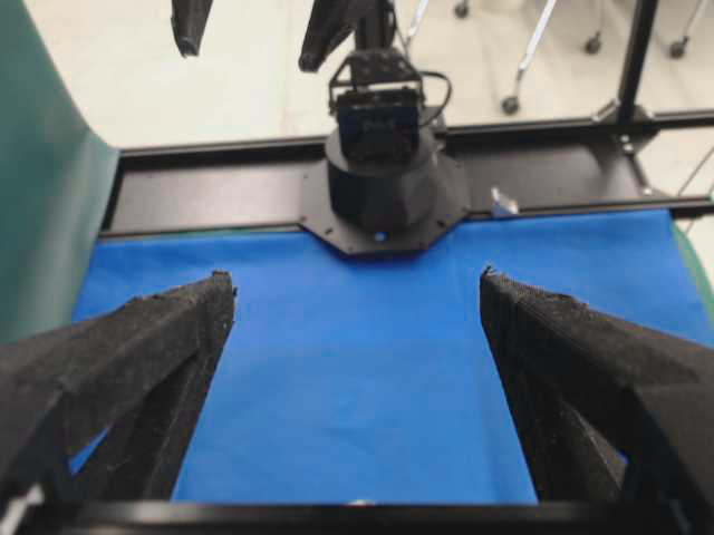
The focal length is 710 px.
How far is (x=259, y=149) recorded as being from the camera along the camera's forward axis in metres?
0.948

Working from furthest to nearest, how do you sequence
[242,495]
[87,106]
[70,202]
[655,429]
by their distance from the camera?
[87,106] → [70,202] → [242,495] → [655,429]

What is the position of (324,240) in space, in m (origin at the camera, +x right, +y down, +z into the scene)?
(-0.024, -0.026, 0.815)

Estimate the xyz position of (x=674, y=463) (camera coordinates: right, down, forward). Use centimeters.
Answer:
(4.1, 2.5, 8.7)

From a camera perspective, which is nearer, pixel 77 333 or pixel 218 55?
pixel 77 333

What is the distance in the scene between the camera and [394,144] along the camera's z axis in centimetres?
77.2

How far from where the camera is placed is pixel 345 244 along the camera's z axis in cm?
80.3

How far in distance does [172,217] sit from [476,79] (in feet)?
5.777

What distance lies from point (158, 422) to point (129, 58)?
2.564 metres

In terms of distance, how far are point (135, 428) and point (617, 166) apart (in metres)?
0.864

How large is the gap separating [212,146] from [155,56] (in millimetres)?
1697

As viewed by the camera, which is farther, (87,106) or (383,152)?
(87,106)

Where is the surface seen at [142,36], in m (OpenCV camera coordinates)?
(-0.745, -0.836, 2.609)

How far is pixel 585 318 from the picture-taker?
0.122m

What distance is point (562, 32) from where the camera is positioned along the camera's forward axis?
2626mm

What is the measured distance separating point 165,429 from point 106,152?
0.886m

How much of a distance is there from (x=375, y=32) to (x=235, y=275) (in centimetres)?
30.6

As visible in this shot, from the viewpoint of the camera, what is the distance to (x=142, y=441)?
131mm

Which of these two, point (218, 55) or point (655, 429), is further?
point (218, 55)

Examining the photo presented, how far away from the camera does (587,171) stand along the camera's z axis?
89.1 cm

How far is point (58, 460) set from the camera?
9.1 cm

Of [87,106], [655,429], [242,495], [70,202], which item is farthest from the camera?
[87,106]

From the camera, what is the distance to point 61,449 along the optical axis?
0.298 ft
